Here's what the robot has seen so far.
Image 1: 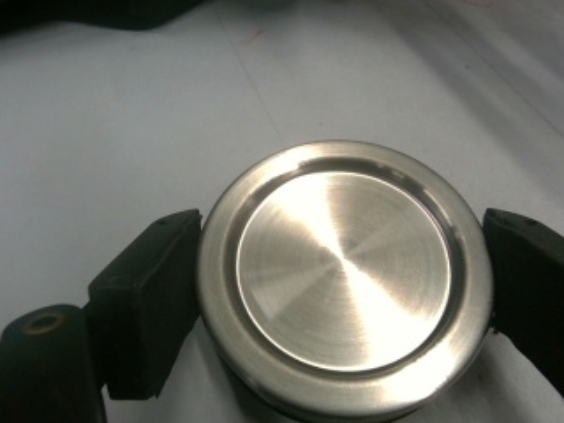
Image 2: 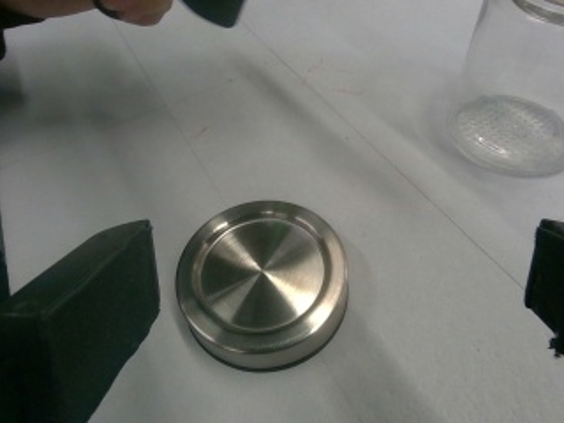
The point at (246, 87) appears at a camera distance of 27 cm.
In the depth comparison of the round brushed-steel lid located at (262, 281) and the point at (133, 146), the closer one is the round brushed-steel lid located at (262, 281).
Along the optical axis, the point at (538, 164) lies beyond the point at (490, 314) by 4 cm.
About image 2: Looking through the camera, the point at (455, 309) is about 16 cm away.
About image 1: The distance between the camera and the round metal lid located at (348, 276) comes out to 8 cm.
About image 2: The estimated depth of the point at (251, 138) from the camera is 24 cm.
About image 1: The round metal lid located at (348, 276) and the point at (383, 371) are 2 cm apart.
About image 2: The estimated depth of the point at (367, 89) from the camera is 26 cm.
